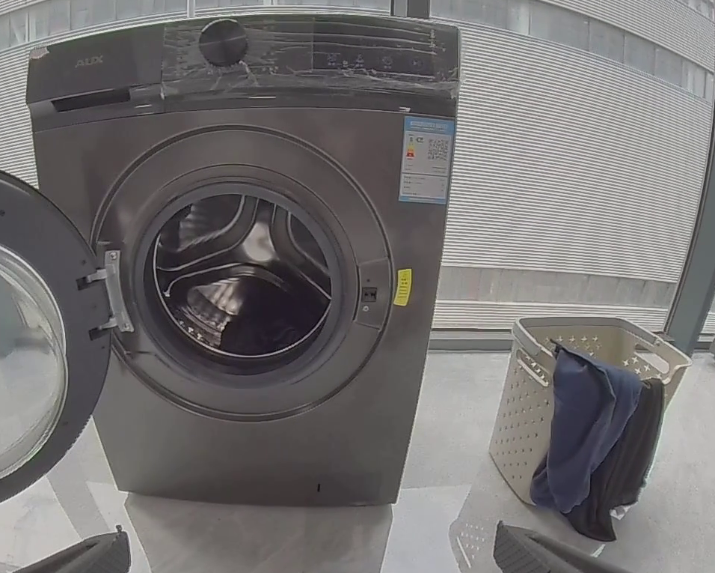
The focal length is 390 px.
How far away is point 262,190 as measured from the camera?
1.636 ft

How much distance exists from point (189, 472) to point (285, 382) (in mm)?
286

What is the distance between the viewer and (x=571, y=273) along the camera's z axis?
152.3 centimetres

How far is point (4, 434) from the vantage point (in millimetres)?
359

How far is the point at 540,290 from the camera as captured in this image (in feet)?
5.021

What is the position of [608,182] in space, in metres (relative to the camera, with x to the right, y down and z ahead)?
(0.993, -0.428, 1.413)

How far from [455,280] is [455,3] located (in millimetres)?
957

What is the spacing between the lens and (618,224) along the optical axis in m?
1.480

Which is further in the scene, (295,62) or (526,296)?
(526,296)

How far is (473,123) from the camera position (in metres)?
1.275

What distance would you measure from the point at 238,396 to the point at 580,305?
1.523 m

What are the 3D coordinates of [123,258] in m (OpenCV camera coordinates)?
(-0.339, -0.048, 0.509)

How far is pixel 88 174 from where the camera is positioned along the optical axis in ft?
1.505

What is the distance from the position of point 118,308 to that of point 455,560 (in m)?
0.742

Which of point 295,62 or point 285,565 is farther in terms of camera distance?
point 285,565

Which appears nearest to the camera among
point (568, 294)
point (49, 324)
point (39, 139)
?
point (49, 324)

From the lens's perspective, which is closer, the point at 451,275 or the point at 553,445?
the point at 553,445

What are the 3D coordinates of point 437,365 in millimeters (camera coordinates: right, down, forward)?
(284, 272, 1340)

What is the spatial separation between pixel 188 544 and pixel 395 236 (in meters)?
0.656

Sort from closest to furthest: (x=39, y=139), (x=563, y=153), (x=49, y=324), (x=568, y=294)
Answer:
(x=49, y=324) < (x=39, y=139) < (x=563, y=153) < (x=568, y=294)

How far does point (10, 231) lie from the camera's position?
1.152 feet

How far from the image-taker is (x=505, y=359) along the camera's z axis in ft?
4.660

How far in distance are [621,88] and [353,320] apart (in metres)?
1.505
